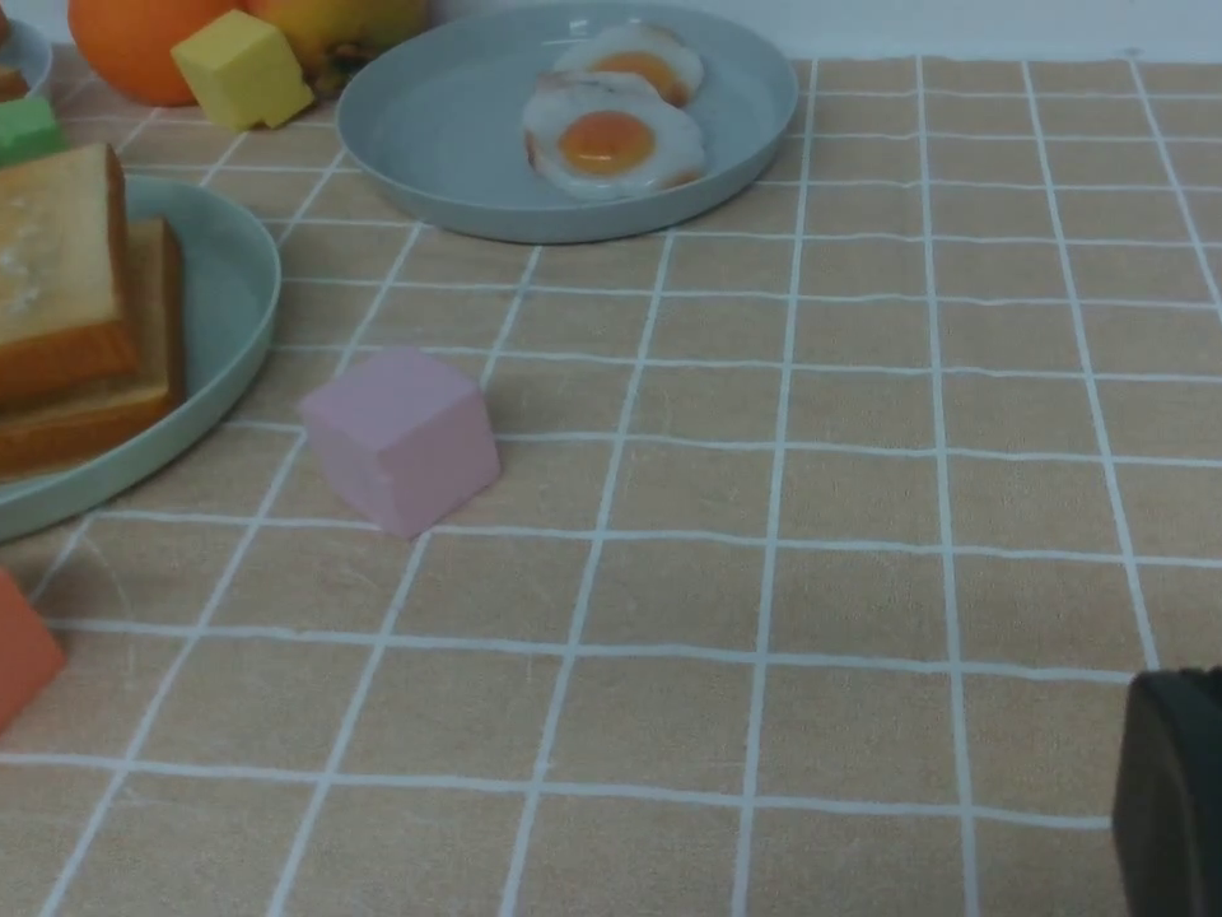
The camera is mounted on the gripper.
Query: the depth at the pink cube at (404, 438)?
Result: Somewhere near 30 cm.
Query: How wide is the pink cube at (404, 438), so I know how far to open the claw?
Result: roughly 5 cm
